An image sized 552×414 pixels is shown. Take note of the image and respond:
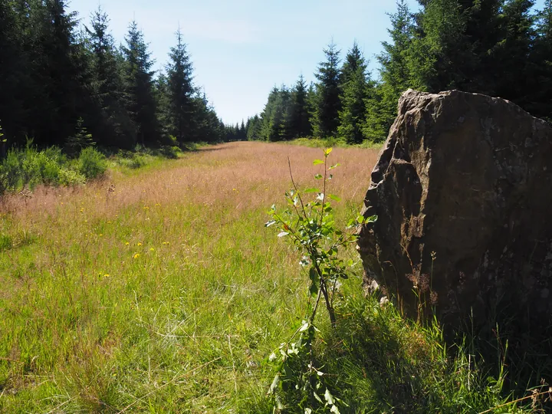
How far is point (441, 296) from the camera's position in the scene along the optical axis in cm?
197

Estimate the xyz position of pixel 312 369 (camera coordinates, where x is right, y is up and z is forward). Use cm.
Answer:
(21, -92, 175)

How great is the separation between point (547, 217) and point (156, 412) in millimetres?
2726

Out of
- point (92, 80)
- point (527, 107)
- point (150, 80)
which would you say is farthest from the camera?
point (150, 80)

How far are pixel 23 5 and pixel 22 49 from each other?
5211 mm

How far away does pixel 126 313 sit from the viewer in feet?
8.82

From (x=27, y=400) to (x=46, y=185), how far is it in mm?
7443

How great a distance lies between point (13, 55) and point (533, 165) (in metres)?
17.1

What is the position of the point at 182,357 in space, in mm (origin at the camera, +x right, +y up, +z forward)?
(-661, -1069, 2191)

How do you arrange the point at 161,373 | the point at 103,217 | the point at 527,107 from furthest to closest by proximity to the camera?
1. the point at 527,107
2. the point at 103,217
3. the point at 161,373

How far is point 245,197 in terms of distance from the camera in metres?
6.31

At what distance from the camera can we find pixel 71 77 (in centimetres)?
1694

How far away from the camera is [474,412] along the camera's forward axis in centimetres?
159

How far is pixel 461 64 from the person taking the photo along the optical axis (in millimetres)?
14711

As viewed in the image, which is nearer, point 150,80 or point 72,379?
point 72,379

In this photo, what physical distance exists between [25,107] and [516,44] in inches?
927

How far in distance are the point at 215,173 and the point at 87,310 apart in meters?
7.22

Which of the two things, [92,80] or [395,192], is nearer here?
[395,192]

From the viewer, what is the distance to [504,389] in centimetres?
171

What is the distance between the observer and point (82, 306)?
2.78 meters

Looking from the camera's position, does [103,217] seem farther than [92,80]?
No

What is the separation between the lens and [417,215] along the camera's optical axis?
209cm

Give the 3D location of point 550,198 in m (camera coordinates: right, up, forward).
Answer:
(1.80, 0.05, 2.02)
